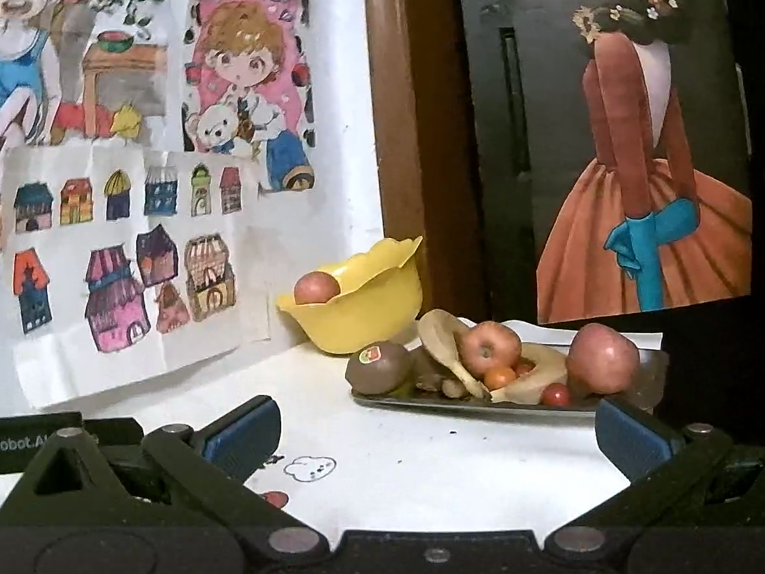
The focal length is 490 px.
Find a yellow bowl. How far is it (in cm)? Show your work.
Position in the image: (379, 299)
Endpoints: (300, 326), (418, 275)
Size in the image = √((418 − 300)² + (326 − 275)²) = 129 px
True size ≈ 16.9 cm
Distance = focal length × true size ÷ size in the image = 490 × 16.9 ÷ 129 = 64.2 cm
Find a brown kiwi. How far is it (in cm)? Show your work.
Position in the image: (379, 367)
Endpoints: (351, 386), (406, 350)
Size in the image = √((406 − 351)² + (386 − 350)²) = 66 px
True size ≈ 6.4 cm
Distance = focal length × true size ÷ size in the image = 490 × 6.4 ÷ 66 = 47.5 cm
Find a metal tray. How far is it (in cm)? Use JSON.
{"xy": [647, 390], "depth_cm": 39.7}
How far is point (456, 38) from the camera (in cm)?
91.6
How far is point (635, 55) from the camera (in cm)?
94.9
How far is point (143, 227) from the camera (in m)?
0.474
